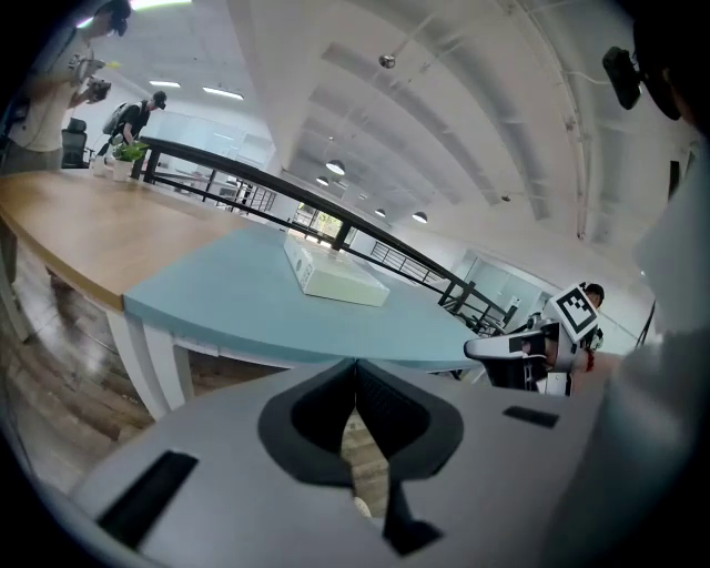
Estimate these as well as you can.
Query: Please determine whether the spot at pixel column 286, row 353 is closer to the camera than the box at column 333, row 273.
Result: Yes.
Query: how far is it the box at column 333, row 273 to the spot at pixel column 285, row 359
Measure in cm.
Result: Close to 22.0 centimeters.
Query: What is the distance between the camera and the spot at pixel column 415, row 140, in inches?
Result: Roughly 130.4 inches.
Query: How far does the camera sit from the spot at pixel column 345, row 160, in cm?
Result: Depth: 510.7 centimeters.
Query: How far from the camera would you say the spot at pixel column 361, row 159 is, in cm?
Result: That's 479.8 centimeters.
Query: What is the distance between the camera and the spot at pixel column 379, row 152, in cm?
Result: Roughly 423.4 centimeters.
